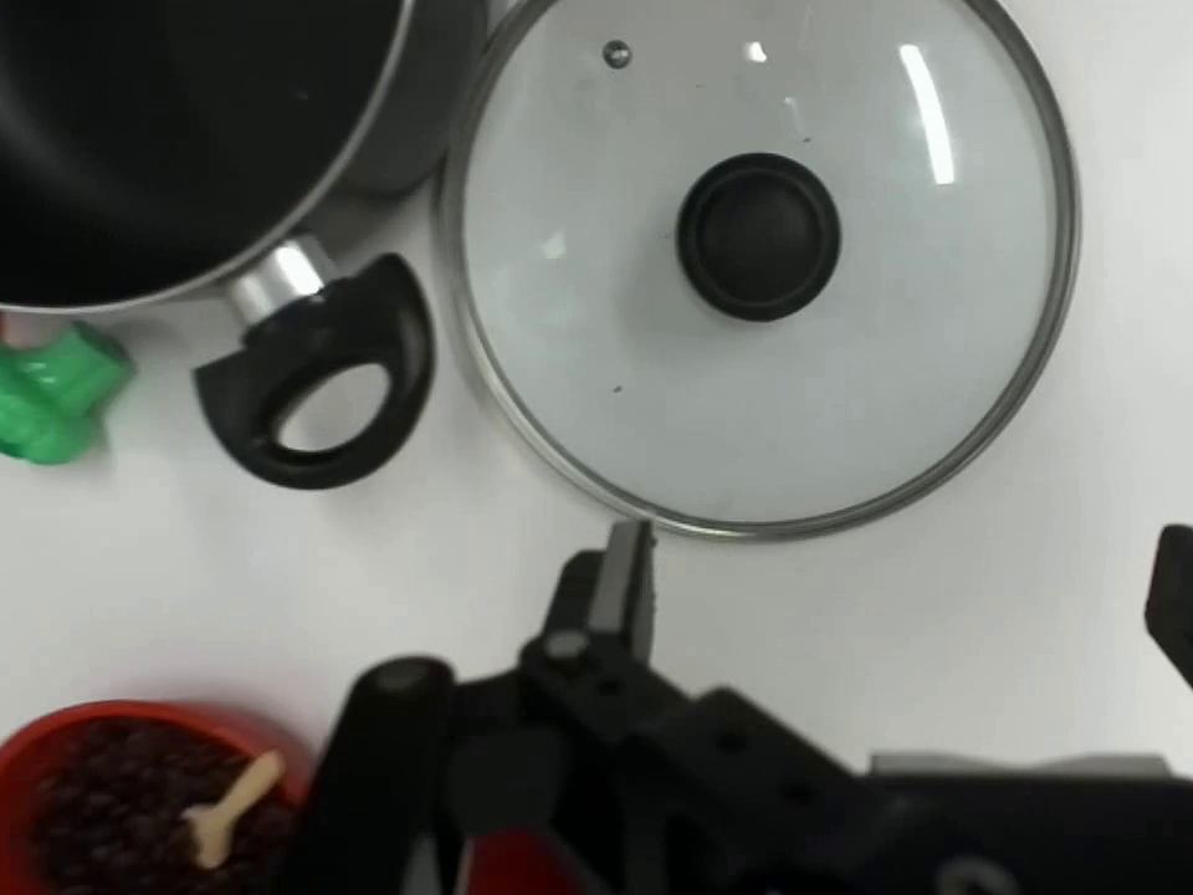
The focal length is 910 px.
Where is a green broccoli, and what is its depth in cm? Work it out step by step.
Pixel: (25, 395)
Opposite edges: (34, 348), (48, 465)
Size in the image = sqrt((48 - 34)^2 + (465 - 348)^2) = 118 px
Physical size: about 4.6 cm
Distance = focal length * physical size / size in the image = 910 * 4.6 / 118 = 35.5 cm
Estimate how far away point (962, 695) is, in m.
0.401
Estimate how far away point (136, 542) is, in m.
0.402
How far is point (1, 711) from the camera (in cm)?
42.4
